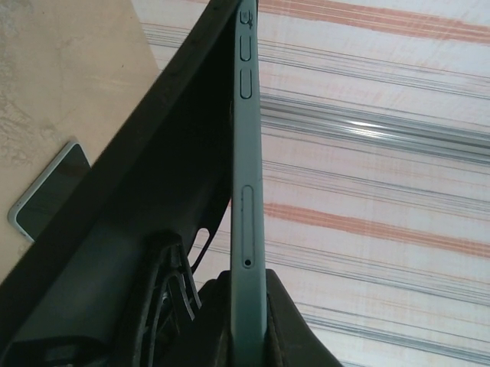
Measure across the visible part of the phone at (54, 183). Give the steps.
Actual span ≈ 14.6 cm
Endpoints: (18, 229), (82, 150)
Apparent span = √((82 − 18)² + (229 − 150)²) = 102 px
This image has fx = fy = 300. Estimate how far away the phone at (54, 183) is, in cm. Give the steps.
Distance = focal length × actual span ÷ apparent span = 300 × 14.6 ÷ 102 = 42.9 cm
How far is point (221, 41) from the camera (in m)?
0.09
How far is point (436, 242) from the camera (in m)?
0.69
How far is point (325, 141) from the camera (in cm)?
76.4
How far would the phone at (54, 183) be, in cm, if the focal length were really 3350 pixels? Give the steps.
Distance = focal length × actual span ÷ apparent span = 3350 × 14.6 ÷ 102 = 479.5 cm
